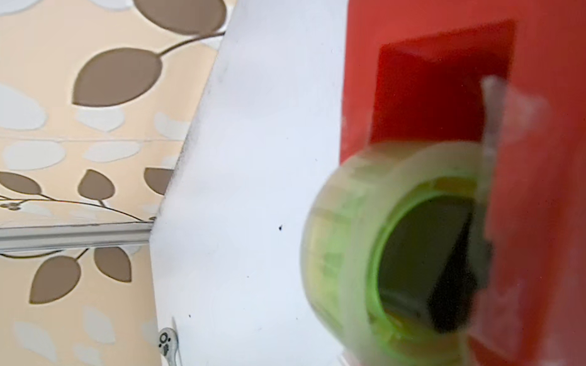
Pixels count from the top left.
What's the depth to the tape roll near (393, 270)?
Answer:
Roughly 75 millimeters.
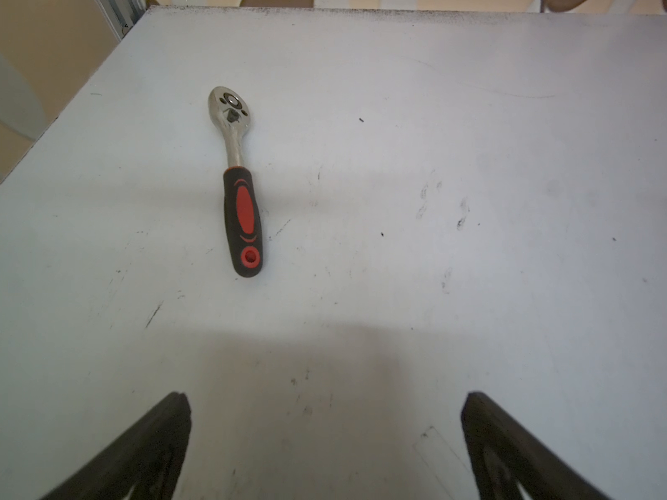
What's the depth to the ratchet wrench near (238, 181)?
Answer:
Roughly 167 millimeters.
